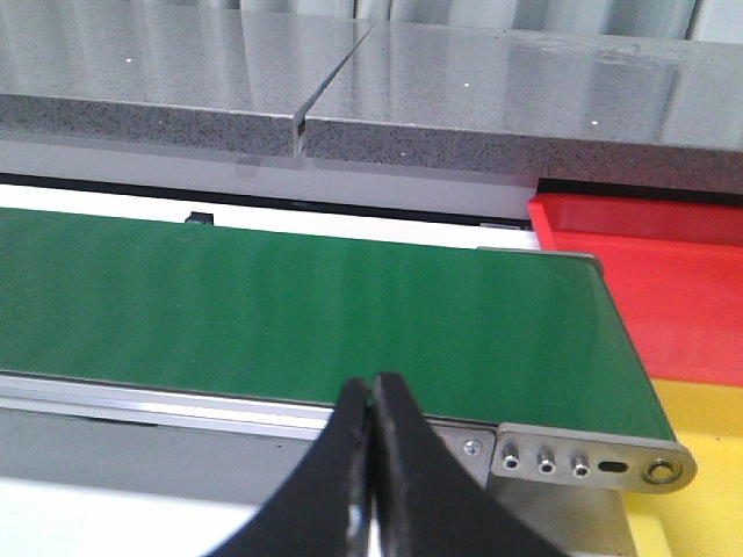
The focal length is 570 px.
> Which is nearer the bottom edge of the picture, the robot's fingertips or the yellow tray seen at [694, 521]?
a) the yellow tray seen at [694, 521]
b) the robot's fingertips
a
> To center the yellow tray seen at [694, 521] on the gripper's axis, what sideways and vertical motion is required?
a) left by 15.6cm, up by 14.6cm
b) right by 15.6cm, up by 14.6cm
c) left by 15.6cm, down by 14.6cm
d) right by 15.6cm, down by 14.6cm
d
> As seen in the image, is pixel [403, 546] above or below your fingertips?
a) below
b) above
a
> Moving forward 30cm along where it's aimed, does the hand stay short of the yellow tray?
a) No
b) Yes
a
